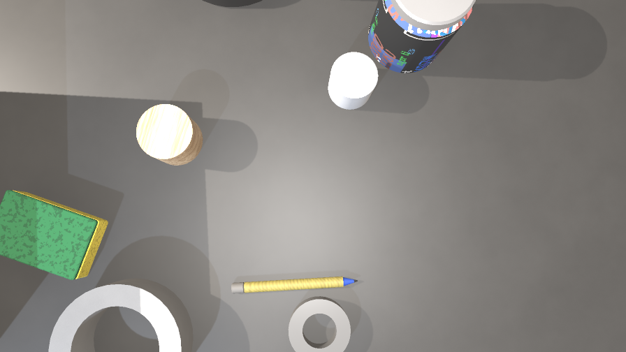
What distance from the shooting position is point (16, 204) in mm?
458

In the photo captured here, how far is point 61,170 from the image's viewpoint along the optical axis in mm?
493

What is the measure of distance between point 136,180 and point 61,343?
0.160m

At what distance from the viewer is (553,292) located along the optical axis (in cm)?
49.3

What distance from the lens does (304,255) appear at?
491mm

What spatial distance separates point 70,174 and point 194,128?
14.0 cm

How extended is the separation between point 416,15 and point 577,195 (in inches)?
10.31

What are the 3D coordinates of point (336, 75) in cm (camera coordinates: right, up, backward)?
(2.2, 9.3, -46.2)

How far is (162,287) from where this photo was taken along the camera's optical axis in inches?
18.73

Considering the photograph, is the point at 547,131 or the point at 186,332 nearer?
the point at 186,332

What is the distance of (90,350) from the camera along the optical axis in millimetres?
468

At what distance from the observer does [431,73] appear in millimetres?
512

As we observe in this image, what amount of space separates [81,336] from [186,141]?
0.654ft

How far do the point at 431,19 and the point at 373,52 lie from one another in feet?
0.381

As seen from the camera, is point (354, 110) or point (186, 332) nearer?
point (186, 332)

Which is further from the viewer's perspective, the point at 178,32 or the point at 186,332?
the point at 178,32

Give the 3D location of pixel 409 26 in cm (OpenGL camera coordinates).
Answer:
(7.9, 12.2, -40.6)

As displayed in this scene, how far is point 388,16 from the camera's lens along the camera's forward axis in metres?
0.415

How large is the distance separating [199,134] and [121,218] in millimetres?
113

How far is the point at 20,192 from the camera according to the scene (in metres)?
0.470

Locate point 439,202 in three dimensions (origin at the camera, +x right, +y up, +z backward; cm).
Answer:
(12.6, -2.6, -49.9)
